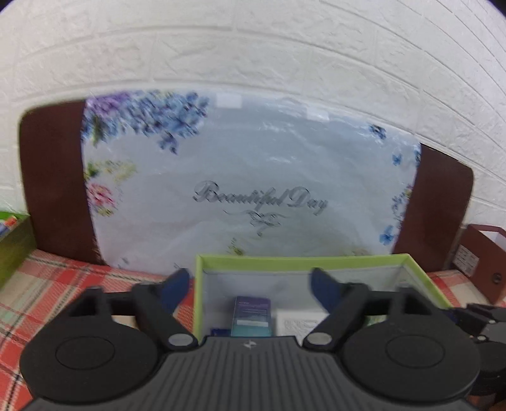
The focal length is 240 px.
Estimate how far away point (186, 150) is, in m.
0.261
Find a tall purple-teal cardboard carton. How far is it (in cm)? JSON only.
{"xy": [251, 316], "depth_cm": 22.6}
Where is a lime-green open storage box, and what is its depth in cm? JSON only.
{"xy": [297, 260], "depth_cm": 24.5}
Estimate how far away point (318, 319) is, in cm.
22.7
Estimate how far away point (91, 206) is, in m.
0.276
